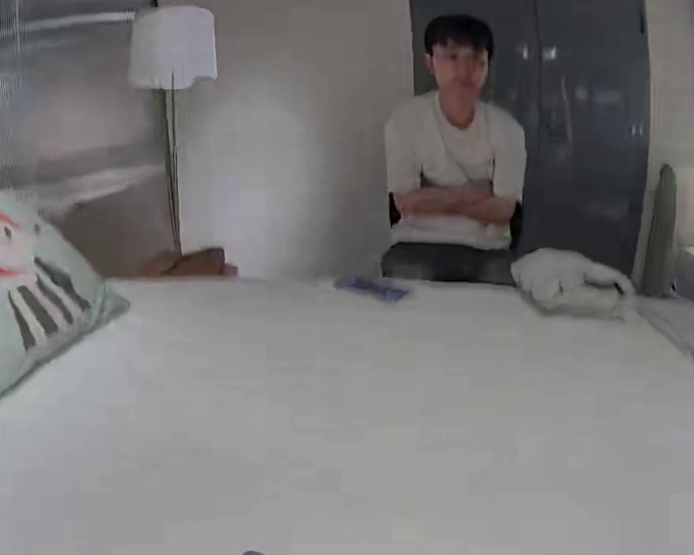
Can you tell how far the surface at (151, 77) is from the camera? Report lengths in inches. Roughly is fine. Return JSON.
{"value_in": 65}

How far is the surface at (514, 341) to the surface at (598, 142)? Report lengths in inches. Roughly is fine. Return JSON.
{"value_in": 89}

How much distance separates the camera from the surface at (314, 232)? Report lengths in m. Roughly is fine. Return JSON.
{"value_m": 2.48}

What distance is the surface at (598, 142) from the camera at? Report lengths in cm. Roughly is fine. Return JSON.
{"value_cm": 237}

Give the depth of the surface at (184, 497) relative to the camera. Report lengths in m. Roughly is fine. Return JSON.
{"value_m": 0.35}

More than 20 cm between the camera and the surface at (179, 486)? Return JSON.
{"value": true}

